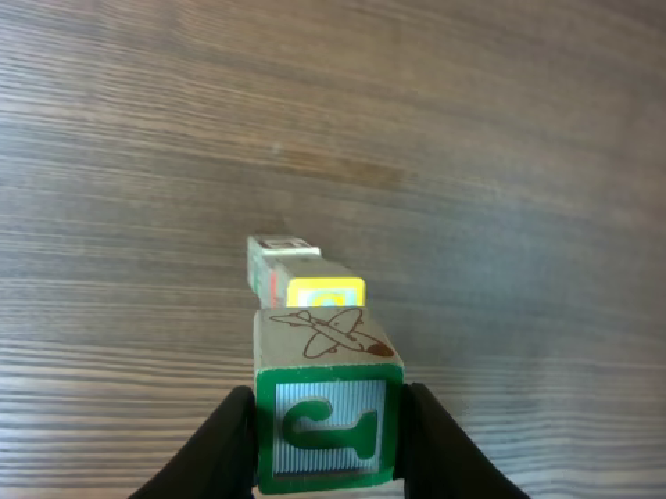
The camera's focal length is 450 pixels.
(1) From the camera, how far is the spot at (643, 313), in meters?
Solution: 0.388 m.
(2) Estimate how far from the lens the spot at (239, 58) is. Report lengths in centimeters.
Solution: Looks like 26.0 cm.
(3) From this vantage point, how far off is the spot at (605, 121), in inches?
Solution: 13.5 in.
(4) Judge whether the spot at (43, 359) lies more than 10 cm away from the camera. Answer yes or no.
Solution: yes
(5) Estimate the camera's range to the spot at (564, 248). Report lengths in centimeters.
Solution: 35.1 cm, roughly.
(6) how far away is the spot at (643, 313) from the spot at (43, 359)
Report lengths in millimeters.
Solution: It's about 455 mm.
